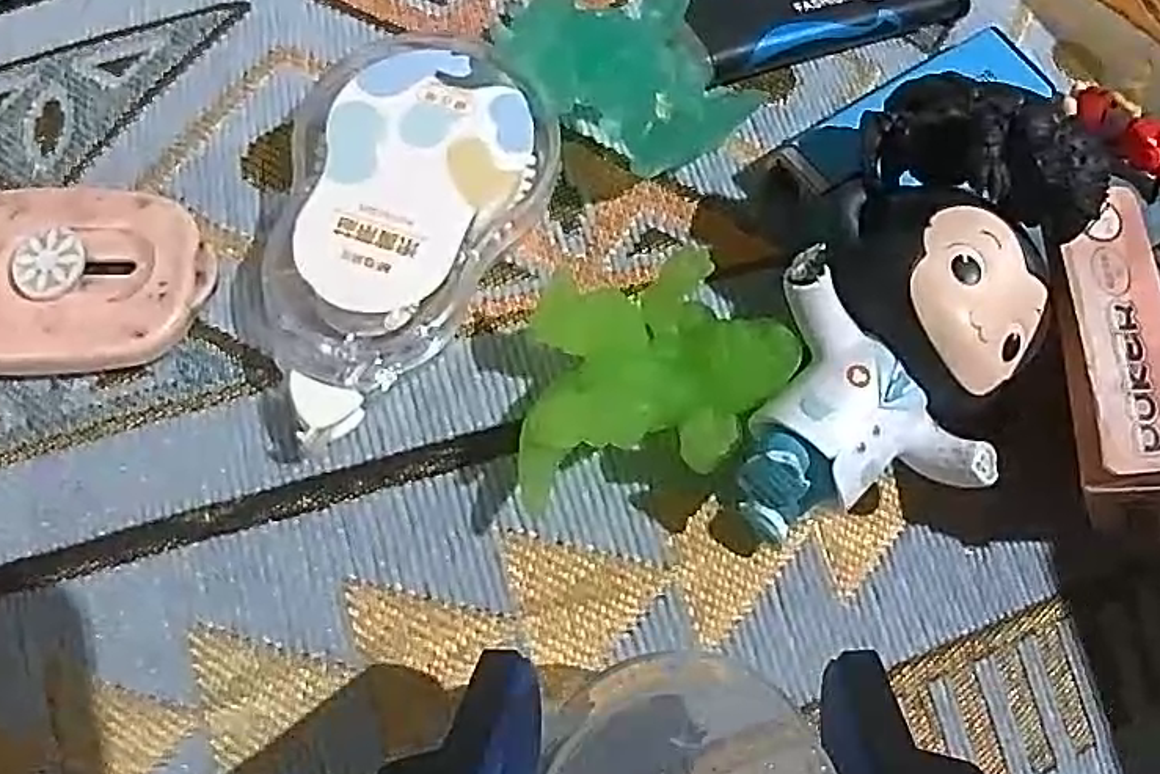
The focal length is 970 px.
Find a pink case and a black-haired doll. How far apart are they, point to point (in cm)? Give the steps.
Pink case: at (57, 280), depth ≈ 13.8 cm
Black-haired doll: at (936, 321), depth ≈ 14.9 cm
Offset across the image ≈ 14.6 cm
Depth offset = 14.9 - 13.8 = 1.1 cm
Straight-line distance = √(offset across the image² + depth offset²) = √(14.6² + 1.1²) = 14.6 cm
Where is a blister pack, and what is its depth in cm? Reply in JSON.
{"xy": [402, 212], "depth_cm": 15.2}
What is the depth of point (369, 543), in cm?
14.8
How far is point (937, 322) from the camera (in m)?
0.15
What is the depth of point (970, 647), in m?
0.17
